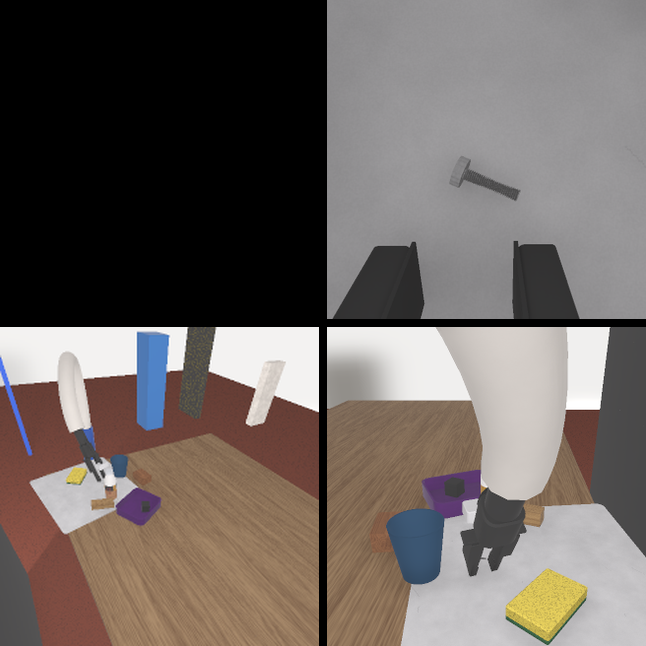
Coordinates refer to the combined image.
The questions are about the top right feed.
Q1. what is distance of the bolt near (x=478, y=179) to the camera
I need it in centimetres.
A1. around 8.5 centimetres

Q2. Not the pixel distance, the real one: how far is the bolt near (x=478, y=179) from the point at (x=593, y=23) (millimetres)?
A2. around 70 millimetres

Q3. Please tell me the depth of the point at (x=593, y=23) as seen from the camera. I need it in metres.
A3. around 0.100 metres

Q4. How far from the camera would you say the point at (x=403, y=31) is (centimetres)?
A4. around 9.9 centimetres

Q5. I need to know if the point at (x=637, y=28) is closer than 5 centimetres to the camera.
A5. no

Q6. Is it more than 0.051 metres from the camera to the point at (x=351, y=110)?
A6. yes

